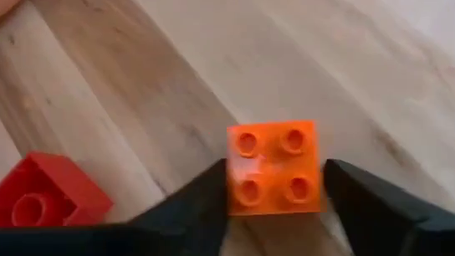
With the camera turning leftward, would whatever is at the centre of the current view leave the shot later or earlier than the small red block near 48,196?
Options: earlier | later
earlier
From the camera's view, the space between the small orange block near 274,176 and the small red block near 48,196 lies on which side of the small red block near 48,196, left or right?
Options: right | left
right
